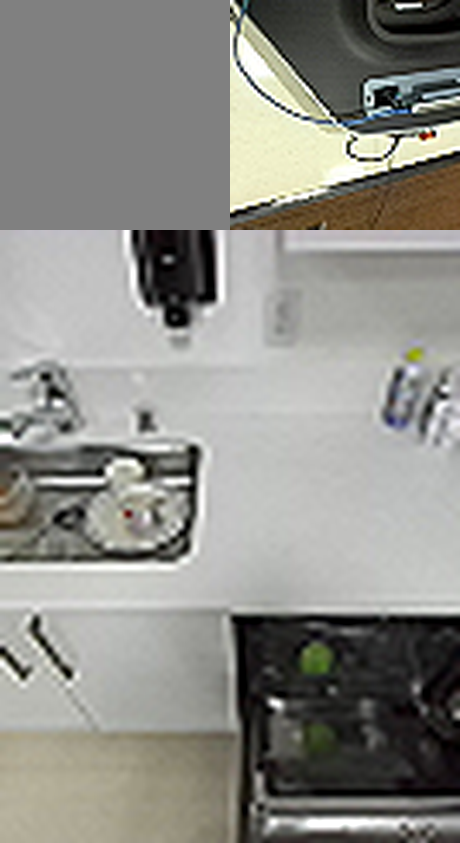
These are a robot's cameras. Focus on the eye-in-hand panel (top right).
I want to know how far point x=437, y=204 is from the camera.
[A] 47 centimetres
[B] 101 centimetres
[B]
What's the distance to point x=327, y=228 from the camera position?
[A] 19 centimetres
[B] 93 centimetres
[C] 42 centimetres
[B]
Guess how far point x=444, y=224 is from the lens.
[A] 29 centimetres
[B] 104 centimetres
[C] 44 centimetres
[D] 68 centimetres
[B]
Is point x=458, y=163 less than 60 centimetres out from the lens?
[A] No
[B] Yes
[A]
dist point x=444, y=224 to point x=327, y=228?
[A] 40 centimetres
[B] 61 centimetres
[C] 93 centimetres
[A]
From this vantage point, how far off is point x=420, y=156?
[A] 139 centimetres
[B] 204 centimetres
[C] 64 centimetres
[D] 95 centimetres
[D]
